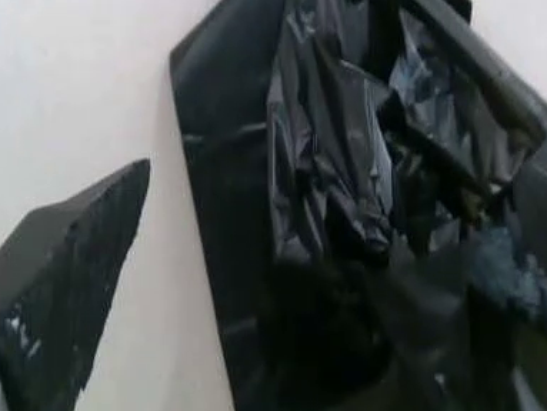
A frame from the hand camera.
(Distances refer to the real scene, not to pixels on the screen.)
The vector from the spot at pixel (20, 114) to the spot at pixel (274, 388) has a length of 245 mm.
In camera coordinates, the spot at pixel (334, 7) has a depth of 353 mm.
The z-distance from the camera to the spot at pixel (236, 124) is 353 mm.
The camera sees the spot at pixel (20, 114) at a depth of 326 mm.
Of the two, the spot at pixel (24, 46) and the spot at pixel (274, 388), the farther is the spot at pixel (274, 388).
As far as I can tell, the spot at pixel (47, 156) is 338 mm from the camera.
